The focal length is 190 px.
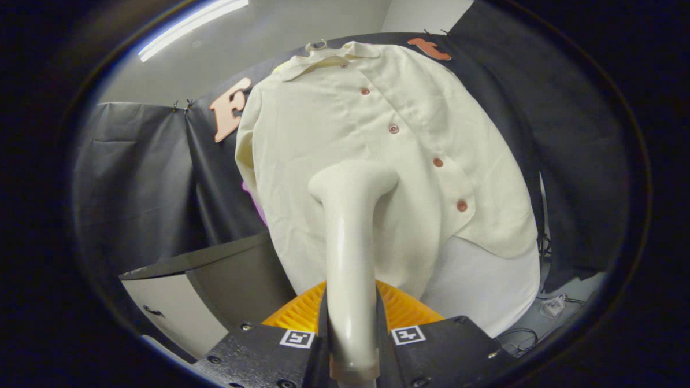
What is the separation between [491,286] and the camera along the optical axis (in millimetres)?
180

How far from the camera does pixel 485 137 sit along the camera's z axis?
0.233 m

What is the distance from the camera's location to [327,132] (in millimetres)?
269

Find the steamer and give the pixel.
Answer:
[349, 229]

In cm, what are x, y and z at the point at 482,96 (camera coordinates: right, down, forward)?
(60.3, -51.4, 56.6)

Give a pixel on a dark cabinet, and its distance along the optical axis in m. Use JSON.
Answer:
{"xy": [234, 282], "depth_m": 0.154}

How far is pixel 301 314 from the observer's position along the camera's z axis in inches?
3.40

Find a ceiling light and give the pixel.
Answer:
(192, 24)

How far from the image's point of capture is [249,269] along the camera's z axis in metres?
0.188

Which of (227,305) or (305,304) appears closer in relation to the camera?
(305,304)

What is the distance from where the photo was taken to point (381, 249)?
224 mm

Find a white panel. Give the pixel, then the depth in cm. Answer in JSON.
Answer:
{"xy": [488, 282], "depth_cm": 18.4}

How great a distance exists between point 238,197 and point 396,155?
65.1 centimetres

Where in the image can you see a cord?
(523, 340)

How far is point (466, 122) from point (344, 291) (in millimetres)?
322

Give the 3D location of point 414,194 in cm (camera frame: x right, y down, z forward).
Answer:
(8.8, 0.0, 22.8)

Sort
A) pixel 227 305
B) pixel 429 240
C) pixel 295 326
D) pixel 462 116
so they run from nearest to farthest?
pixel 295 326
pixel 227 305
pixel 429 240
pixel 462 116

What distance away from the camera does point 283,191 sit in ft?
0.838

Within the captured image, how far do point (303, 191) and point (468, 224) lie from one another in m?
0.230

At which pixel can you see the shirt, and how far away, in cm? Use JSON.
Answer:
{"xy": [378, 155], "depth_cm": 25.0}

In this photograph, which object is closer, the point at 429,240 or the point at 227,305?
the point at 227,305

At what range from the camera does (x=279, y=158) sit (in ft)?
0.882

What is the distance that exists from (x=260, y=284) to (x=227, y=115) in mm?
846
